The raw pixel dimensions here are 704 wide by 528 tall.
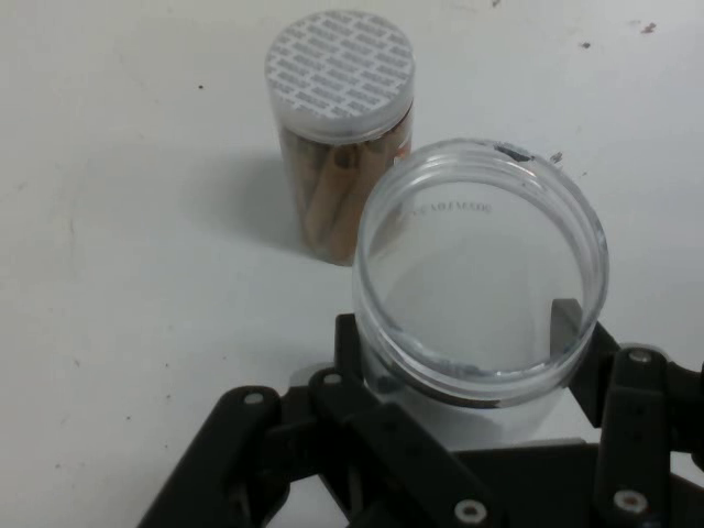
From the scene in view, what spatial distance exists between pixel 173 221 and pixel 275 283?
7.6cm

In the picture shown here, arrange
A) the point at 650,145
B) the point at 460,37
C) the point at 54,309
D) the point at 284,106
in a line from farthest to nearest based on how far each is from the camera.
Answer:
the point at 460,37, the point at 650,145, the point at 54,309, the point at 284,106

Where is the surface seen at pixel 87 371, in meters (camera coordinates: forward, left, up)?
(0.347, 0.137, -0.056)

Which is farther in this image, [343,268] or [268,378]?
[343,268]

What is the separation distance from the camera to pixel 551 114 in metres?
0.42

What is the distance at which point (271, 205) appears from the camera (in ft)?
1.30

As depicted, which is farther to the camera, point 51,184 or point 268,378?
point 51,184

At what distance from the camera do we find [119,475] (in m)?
0.32

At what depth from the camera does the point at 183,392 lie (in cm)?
33.9

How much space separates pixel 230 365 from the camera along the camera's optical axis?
0.34 m

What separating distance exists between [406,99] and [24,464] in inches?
9.83

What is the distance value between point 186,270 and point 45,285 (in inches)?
3.06

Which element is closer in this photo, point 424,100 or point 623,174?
point 623,174

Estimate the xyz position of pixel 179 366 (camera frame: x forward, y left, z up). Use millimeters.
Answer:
(346, 90, -53)

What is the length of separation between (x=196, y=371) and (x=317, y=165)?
127 millimetres

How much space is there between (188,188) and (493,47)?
0.735ft

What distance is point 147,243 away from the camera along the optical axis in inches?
15.15

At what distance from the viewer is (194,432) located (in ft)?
1.08

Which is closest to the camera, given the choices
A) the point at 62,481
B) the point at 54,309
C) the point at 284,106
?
the point at 284,106

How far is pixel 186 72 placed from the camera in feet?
1.49

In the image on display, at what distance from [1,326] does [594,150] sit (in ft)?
1.16

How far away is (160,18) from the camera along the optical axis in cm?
48.0

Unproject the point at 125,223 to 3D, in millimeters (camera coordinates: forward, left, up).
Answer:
(392, 133, 24)
